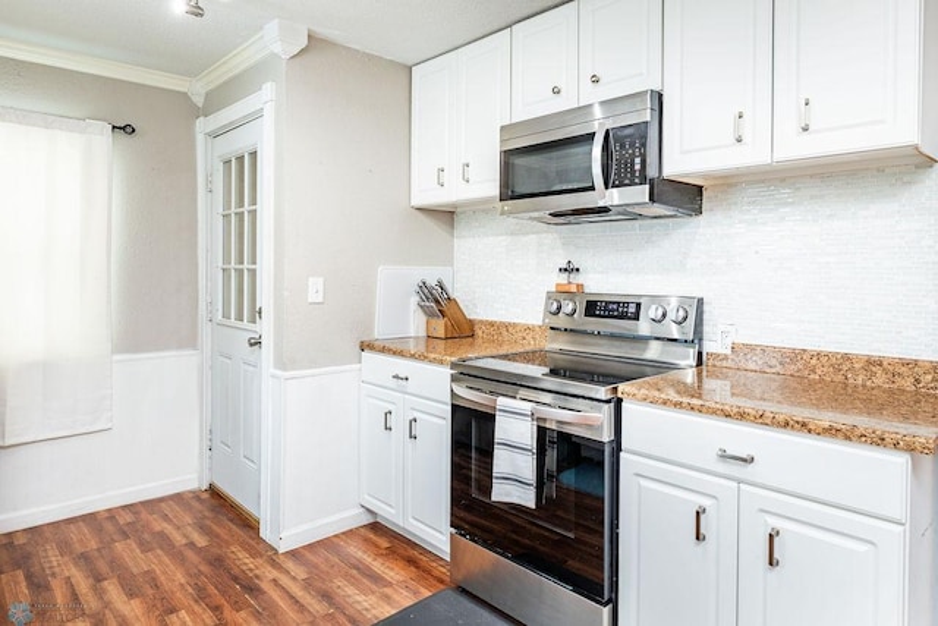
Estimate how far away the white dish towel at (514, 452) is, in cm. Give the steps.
Edge pixels: (517, 399), (513, 504)
Actual size ≈ 34.4 cm
Apparent size = √((517 − 513)² + (504 − 399)²) = 105 px
Focal length ≈ 590 px
Depth = focal length × actual size ÷ apparent size = 590 × 34.4 ÷ 105 = 193.3 cm
